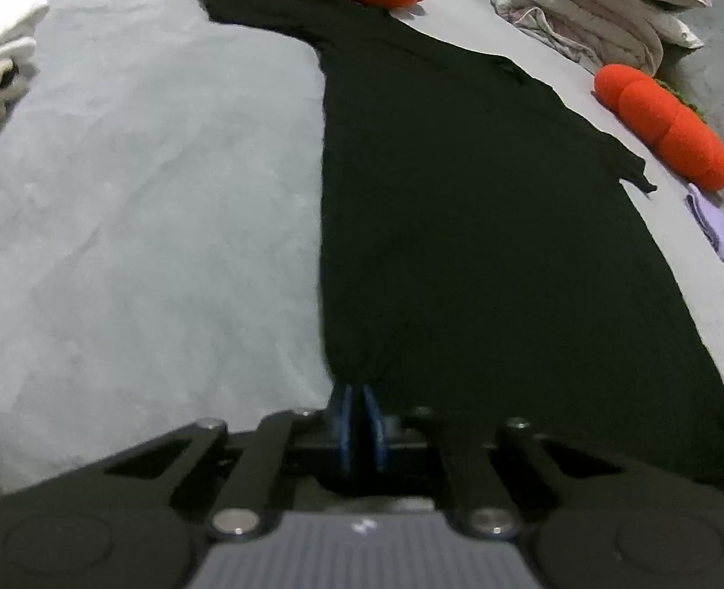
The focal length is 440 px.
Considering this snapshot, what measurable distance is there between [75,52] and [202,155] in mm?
168

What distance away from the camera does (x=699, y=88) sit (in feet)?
2.920

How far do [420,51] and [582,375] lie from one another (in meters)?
0.414

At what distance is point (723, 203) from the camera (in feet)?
2.410

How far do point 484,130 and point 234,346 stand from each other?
323 mm

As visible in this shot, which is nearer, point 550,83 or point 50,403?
point 50,403

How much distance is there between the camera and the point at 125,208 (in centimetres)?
18.2

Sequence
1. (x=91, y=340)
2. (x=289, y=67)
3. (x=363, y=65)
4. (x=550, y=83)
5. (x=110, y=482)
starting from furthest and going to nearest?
(x=550, y=83)
(x=363, y=65)
(x=289, y=67)
(x=91, y=340)
(x=110, y=482)

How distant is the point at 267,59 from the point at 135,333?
0.271m

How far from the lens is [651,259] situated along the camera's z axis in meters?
0.378

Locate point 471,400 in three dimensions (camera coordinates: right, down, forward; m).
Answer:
(0.050, 0.048, 0.189)

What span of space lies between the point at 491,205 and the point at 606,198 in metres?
0.214

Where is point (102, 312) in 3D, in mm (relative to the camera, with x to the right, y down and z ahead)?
(-102, 7, 148)

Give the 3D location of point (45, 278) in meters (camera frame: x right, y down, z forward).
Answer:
(-0.131, -0.006, 0.144)

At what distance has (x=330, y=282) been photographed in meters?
0.203

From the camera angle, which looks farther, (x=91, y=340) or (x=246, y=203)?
(x=246, y=203)

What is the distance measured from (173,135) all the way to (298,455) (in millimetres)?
207

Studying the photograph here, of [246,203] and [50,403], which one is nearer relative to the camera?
[50,403]

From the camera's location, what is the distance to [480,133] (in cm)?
37.1

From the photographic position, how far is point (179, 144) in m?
0.222

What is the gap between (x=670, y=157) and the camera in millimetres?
684

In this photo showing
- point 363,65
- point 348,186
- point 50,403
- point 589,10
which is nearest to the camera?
point 50,403

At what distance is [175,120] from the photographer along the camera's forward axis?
0.763 feet
